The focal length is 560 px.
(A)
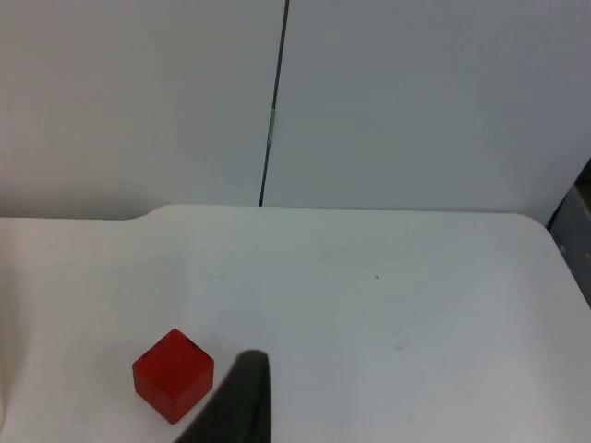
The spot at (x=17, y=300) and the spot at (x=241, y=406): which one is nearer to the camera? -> It's the spot at (x=241, y=406).
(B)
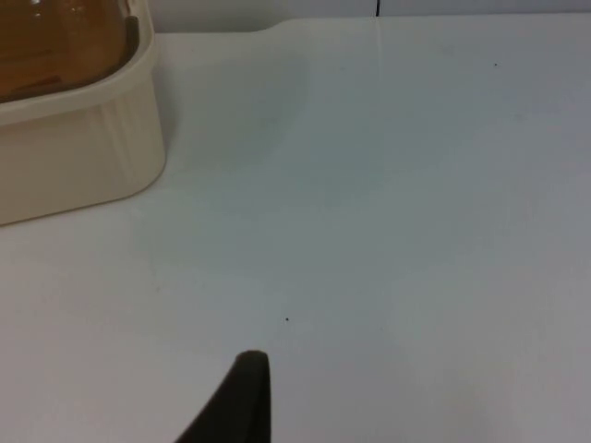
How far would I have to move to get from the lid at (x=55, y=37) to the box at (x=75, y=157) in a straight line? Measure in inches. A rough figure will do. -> That's roughly 4 inches.
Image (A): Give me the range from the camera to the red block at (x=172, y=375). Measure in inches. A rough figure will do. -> 19 inches or so.
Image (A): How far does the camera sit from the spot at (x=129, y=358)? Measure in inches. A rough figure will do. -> Depth: 21 inches.
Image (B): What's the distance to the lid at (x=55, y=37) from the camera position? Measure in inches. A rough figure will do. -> Maybe 16 inches.
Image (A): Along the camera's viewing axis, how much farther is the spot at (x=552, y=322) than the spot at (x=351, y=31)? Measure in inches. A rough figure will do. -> Just about 4 inches.
